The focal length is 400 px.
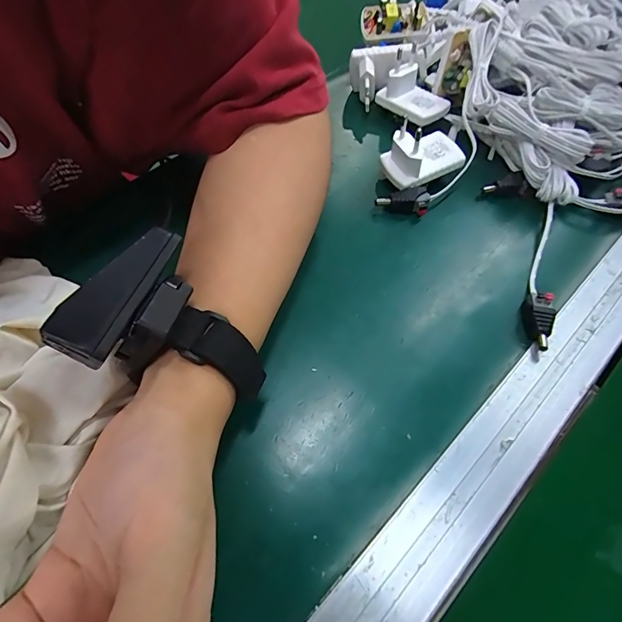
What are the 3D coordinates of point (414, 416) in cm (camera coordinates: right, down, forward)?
(6.1, 6.2, 23.2)

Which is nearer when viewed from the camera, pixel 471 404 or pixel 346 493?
pixel 346 493

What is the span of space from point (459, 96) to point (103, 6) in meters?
0.30

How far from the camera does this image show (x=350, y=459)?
0.22m

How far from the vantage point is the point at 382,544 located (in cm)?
19.7

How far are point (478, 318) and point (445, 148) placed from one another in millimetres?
142

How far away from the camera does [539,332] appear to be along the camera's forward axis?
0.25 m

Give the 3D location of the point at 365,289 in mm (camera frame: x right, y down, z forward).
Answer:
(38, -15, 275)

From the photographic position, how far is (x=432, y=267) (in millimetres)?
286

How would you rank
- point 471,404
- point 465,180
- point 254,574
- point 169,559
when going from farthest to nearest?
point 465,180 > point 471,404 > point 254,574 > point 169,559

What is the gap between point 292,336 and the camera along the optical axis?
0.26 metres

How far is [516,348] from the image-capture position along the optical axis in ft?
0.84

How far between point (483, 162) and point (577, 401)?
0.21 meters

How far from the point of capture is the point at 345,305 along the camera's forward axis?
0.880 ft

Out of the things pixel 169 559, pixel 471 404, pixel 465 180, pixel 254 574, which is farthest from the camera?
pixel 465 180

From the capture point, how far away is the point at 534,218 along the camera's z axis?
1.040 ft

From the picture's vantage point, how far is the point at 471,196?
318 millimetres

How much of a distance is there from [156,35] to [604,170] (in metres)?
0.32

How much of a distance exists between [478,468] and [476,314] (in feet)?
0.33

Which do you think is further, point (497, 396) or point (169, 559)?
point (497, 396)

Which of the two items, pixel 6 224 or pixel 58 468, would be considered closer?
pixel 58 468

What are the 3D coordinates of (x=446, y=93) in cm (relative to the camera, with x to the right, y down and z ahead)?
(12.0, -19.3, 35.1)

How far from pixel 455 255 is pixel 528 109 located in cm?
12.9
